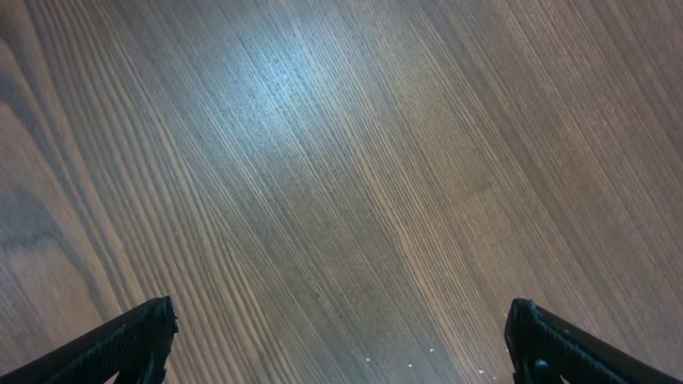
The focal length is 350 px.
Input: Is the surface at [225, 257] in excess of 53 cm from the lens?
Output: No
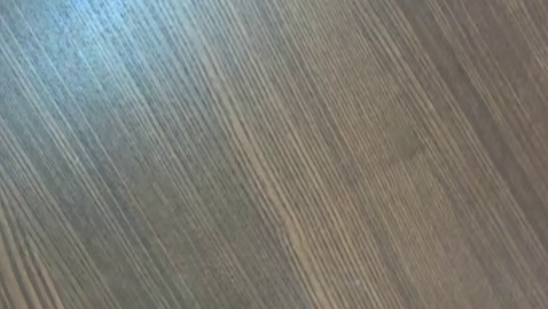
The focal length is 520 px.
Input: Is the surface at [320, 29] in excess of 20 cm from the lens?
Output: Yes
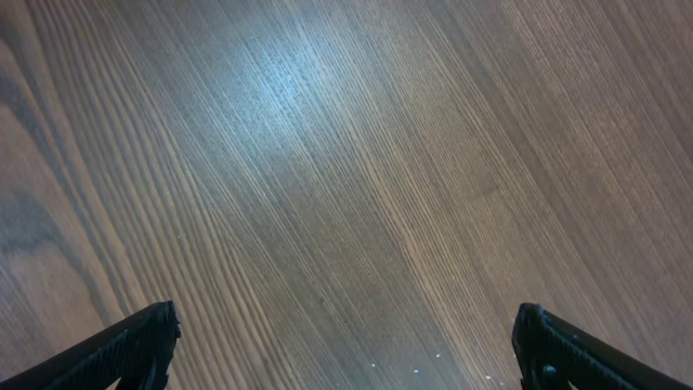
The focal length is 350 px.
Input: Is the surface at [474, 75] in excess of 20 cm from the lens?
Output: Yes
